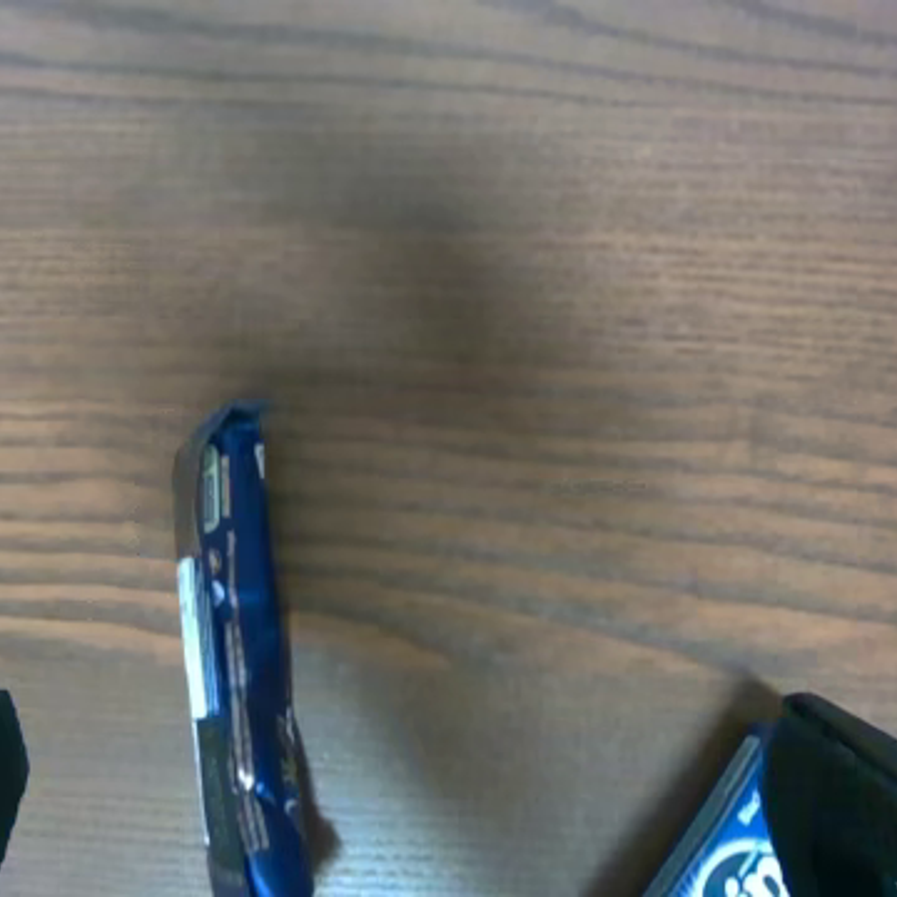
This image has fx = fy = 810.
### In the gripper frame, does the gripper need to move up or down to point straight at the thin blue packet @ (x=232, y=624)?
down

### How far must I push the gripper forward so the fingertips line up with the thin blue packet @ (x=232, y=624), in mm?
101 millimetres

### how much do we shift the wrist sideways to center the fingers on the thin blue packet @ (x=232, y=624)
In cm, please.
3.9 centimetres left

